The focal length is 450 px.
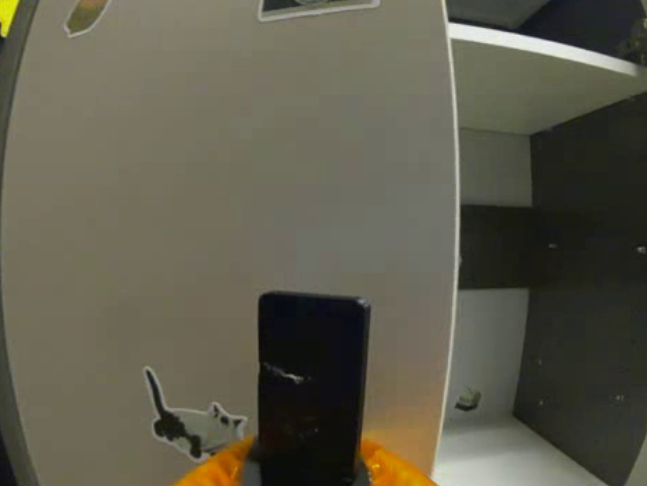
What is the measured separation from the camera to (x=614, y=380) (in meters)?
0.356

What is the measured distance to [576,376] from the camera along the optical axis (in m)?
0.424

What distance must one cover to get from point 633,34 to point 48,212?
48.0cm

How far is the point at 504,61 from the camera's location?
30.1 centimetres

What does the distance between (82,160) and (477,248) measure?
1.568 ft

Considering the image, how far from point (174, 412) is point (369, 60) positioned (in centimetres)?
18.0

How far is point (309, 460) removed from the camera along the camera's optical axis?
11.1cm

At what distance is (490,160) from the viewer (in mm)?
542

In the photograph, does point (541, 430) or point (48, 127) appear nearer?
point (48, 127)

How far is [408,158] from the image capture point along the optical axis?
0.152 m

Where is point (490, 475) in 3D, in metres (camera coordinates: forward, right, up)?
(0.412, 0.193, -0.293)

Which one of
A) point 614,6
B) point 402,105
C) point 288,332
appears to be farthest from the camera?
point 614,6

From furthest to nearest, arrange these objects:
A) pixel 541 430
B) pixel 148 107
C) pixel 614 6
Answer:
pixel 541 430
pixel 614 6
pixel 148 107

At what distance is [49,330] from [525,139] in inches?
22.86

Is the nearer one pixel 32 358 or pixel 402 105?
pixel 402 105

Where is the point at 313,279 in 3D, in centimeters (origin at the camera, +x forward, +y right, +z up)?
(15.7, -0.3, -1.5)

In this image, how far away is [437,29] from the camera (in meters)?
0.150

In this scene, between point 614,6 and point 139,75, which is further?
point 614,6

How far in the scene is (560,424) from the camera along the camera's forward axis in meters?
0.438

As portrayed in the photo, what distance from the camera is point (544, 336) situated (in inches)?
19.83

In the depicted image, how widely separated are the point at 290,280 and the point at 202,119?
8.2 centimetres

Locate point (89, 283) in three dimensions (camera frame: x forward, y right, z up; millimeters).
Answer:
(180, -105, -21)

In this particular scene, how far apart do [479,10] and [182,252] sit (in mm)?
535
